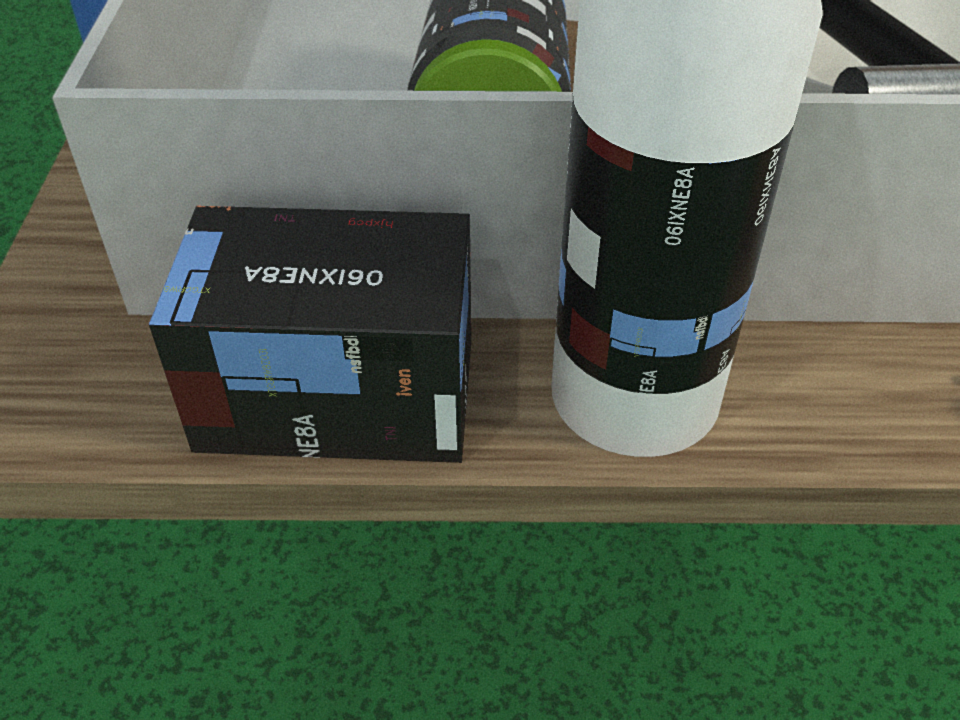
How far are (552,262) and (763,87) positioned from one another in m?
0.170

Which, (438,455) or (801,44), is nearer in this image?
(801,44)

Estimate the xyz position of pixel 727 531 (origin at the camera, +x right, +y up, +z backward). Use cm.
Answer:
(35.3, -24.5, -143.4)

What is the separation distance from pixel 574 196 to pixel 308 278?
0.355ft

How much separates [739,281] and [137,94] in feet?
0.814

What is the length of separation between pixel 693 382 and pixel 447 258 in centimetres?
10.9

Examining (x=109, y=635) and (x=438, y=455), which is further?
(x=109, y=635)

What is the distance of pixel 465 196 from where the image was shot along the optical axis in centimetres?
43.4

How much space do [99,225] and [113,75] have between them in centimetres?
6.7

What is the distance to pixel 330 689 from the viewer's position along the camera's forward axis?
127.1 centimetres

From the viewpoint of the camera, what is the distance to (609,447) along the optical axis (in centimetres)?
42.8

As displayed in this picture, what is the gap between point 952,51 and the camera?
0.619m

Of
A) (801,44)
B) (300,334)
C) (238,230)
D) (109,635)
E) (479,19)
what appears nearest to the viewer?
(801,44)

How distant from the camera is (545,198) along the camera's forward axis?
435 millimetres

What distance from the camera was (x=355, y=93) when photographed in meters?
0.404

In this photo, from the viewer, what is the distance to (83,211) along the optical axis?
1.788 ft

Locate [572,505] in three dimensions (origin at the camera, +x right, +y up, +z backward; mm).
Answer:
(40, -62, -429)

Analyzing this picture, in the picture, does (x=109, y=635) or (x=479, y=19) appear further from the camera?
(x=109, y=635)

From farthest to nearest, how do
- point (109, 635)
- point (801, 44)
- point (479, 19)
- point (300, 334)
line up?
point (109, 635) > point (479, 19) > point (300, 334) > point (801, 44)

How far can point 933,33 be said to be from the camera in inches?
24.70

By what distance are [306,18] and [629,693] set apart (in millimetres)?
926

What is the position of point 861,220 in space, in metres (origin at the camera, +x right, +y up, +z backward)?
(0.167, 0.061, -0.440)

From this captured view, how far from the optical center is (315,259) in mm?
398
